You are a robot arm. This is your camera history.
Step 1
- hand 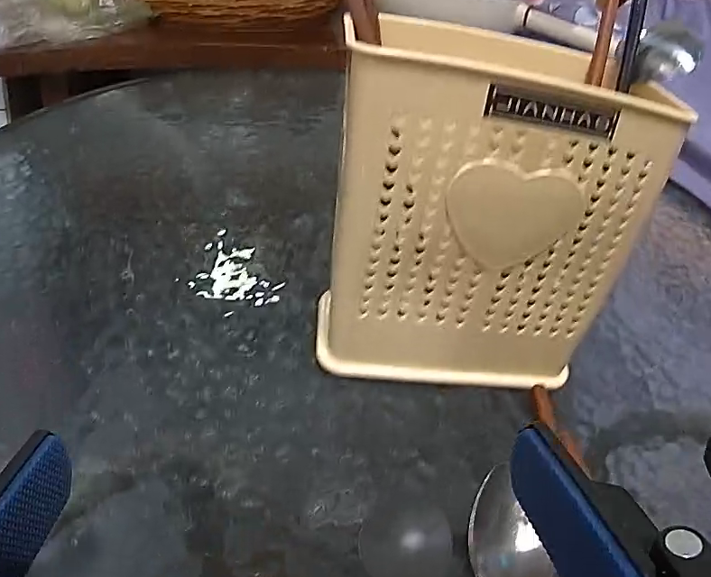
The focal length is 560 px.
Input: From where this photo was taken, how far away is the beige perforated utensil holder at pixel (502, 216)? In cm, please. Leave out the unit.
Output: 20.9
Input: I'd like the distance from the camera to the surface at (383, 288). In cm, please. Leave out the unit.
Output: 23.6
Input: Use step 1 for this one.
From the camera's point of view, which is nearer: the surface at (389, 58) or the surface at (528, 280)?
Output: surface at (389, 58)
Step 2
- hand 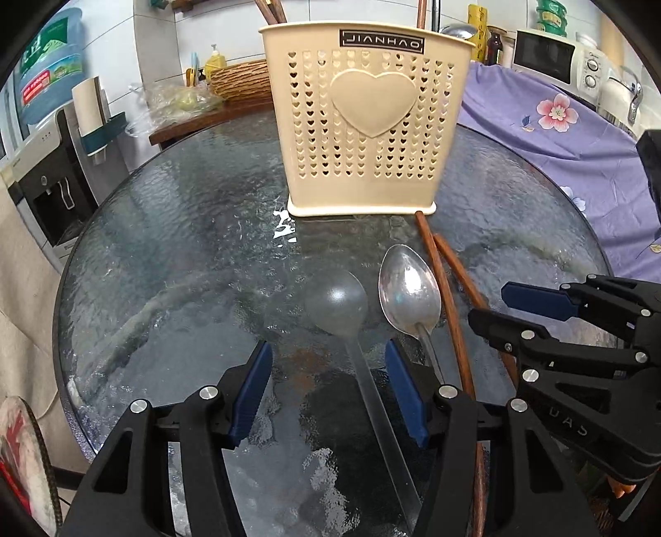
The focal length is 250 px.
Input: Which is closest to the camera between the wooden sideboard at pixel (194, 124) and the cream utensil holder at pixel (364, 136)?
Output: cream utensil holder
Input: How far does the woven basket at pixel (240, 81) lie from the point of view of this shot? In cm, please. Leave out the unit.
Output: 56.2
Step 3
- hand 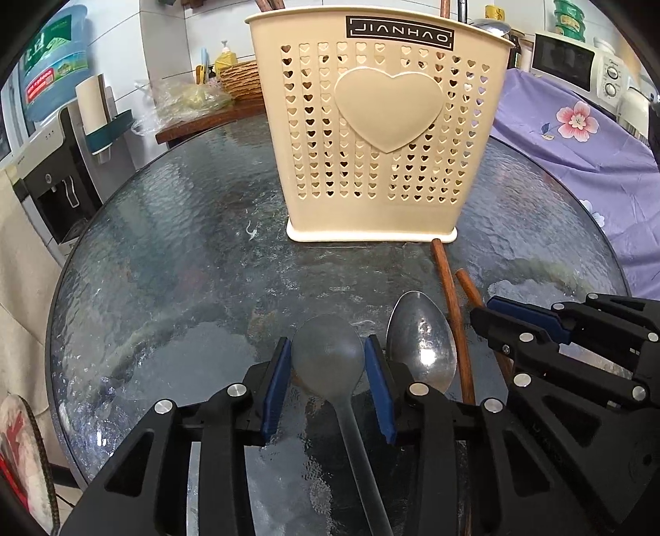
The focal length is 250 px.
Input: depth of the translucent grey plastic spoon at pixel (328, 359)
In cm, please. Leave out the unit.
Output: 12.2
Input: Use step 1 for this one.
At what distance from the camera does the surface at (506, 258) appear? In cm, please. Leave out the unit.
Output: 22.2
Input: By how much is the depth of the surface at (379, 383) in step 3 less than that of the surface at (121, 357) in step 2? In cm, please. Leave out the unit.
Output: 4.1
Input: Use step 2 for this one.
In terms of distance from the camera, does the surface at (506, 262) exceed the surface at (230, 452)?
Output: Yes
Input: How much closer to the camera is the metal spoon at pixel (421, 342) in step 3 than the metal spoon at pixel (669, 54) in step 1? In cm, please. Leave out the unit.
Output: 10.5
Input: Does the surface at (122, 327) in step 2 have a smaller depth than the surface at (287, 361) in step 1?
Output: Yes
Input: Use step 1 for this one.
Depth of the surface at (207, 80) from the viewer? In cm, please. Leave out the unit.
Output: 59.4
